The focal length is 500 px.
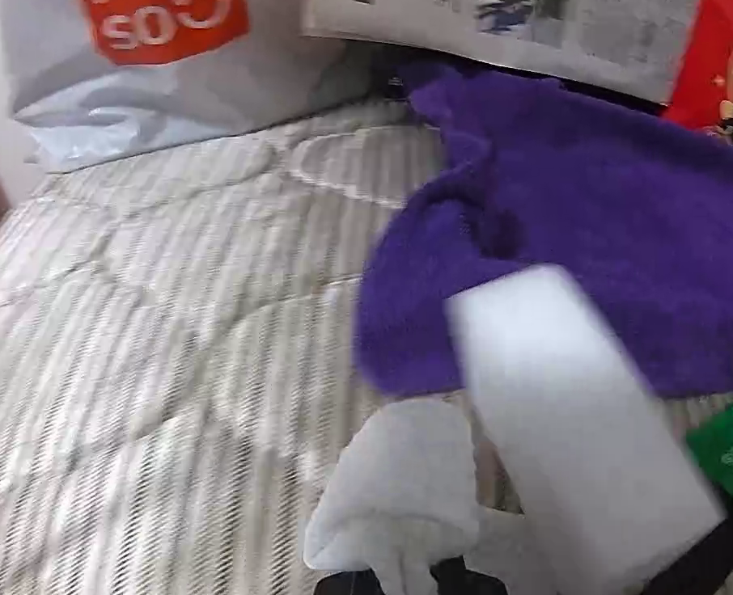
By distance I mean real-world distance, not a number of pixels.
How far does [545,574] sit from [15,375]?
209 millimetres

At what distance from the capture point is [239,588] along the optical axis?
0.117 m

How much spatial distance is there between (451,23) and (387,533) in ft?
0.961

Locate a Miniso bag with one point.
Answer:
[132, 9]

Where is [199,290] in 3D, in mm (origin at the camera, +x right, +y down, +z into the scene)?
(-70, -5, 202)

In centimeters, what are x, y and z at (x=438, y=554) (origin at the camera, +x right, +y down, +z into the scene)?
(1.4, 5.1, 8.9)

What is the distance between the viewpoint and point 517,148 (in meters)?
0.287

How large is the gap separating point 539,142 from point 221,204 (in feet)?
0.637

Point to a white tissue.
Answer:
(399,486)

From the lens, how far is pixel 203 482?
0.460 feet

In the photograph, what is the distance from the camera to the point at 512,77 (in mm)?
293

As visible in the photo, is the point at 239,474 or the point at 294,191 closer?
the point at 239,474

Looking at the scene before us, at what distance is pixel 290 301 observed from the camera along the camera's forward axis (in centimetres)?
19.8

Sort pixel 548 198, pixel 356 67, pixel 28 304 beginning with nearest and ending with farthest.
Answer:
1. pixel 28 304
2. pixel 548 198
3. pixel 356 67

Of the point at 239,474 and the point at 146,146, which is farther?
the point at 146,146

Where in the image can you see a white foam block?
(569,405)

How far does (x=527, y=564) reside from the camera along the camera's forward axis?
105 mm

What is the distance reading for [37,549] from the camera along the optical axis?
119 millimetres

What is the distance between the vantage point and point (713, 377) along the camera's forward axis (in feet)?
0.533

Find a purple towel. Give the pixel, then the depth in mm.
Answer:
(641,251), 227 mm

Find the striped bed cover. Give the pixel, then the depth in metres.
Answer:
(108, 348), 0.179 metres

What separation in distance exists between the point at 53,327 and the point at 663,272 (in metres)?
0.287
